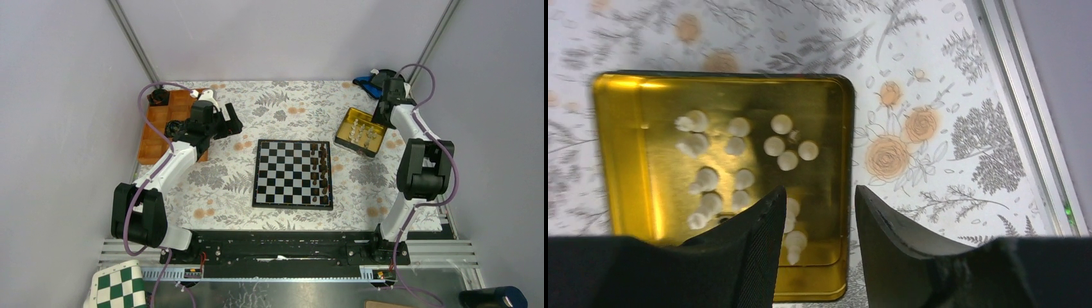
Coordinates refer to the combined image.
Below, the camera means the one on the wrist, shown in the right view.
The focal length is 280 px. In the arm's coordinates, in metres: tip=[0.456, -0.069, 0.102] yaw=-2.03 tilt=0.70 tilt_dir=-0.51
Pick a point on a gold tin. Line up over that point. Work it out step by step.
Gold tin: at (618, 161)
Where the gripper would land: (818, 161)
Offset right in the picture: about -0.143 m
Offset up in the picture: about 0.007 m
Picture right, in the arm's axes = (cos(yaw), sin(yaw)) = (cos(-2.03), sin(-2.03)) = (-0.443, -0.896)
Picture up, in the arm's axes = (-sin(yaw), cos(yaw)) = (0.896, -0.443)
Move = offset right * picture right + offset up * picture up = -0.143 * (-0.443, -0.896) + 0.007 * (0.896, -0.443) = (0.070, 0.125) m
New position = tip + move = (0.456, -0.069) + (0.070, 0.125) = (0.526, 0.056) m
Distance to move = sqrt(0.070^2 + 0.125^2) = 0.143 m
Lined up before the move (within 0.02 m)? 0.143 >= 0.02, so no
